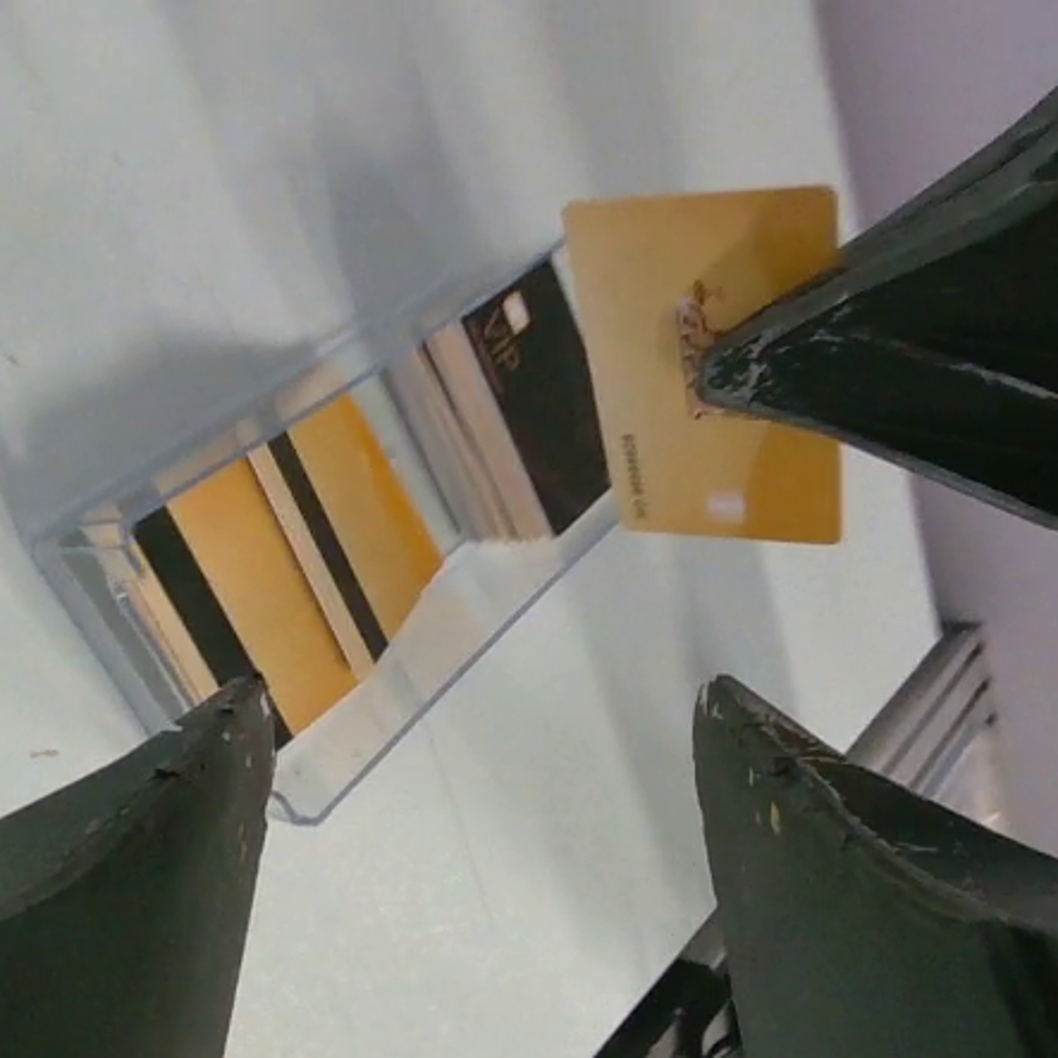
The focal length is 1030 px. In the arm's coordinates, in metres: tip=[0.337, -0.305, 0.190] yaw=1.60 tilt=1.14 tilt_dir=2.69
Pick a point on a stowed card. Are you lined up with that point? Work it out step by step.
Stowed card: at (684, 261)
Where the gripper would land, going straight down: (16, 677)
Gap right in the picture ≈ 0.070 m
Gap up in the picture ≈ 0.088 m
Picture right, in the arm's axes = (cos(yaw), sin(yaw)) = (cos(1.60), sin(1.60)) = (-0.029, 1.000)
Picture up, in the arm's axes = (-sin(yaw), cos(yaw)) = (-1.000, -0.029)
Move = gap right × picture right + gap up × picture up = 0.070 × (-0.029, 1.000) + 0.088 × (-1.000, -0.029) = (-0.090, 0.067) m
Target = tip + move = (0.337, -0.305) + (-0.090, 0.067) = (0.247, -0.238) m
Distance to move = √((-0.090)² + 0.067²) = 0.112 m
Lined up (within 0.02 m)? 0.112 ≥ 0.02, so no
